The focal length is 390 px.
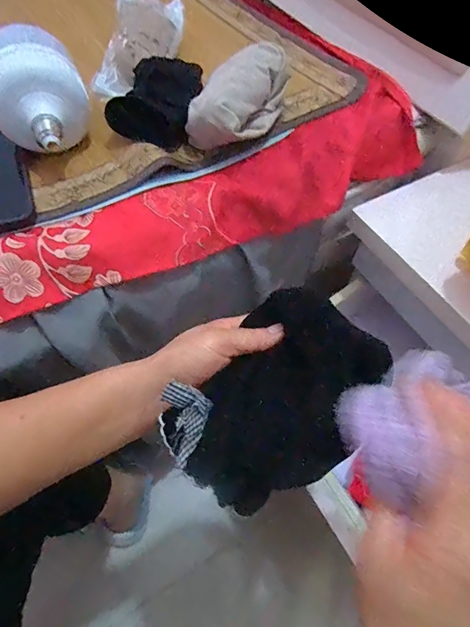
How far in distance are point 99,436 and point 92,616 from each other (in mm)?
521

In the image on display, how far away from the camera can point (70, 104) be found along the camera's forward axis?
1.299ft

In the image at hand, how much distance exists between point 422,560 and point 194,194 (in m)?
0.349

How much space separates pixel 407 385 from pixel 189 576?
61.1cm

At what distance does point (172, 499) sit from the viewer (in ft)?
2.206

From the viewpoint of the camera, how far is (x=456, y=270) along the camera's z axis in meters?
0.398

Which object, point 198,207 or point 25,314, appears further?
point 198,207

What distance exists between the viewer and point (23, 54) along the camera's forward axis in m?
0.359

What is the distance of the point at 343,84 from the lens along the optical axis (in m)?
0.497

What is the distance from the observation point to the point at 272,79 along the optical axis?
1.352ft

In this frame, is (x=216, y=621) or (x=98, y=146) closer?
(x=98, y=146)

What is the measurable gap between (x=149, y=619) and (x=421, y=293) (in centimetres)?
63.7

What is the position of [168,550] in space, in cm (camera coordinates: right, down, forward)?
(-11.1, 39.7, 65.5)

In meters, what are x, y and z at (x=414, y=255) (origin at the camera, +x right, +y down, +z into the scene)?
(0.189, -0.061, 0.412)

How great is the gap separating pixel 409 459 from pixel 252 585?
593 mm

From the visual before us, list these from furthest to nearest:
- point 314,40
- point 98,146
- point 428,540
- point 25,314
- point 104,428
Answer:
1. point 314,40
2. point 98,146
3. point 25,314
4. point 104,428
5. point 428,540

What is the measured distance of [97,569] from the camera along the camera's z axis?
2.049 ft

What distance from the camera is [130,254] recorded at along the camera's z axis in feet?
1.218

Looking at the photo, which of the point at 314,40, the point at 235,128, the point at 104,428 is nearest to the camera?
the point at 104,428

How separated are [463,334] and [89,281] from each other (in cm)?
37.4

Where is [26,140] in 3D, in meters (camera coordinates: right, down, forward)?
(-0.207, -0.172, 0.388)

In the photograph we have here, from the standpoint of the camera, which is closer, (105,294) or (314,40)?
(105,294)

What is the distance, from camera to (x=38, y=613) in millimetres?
576
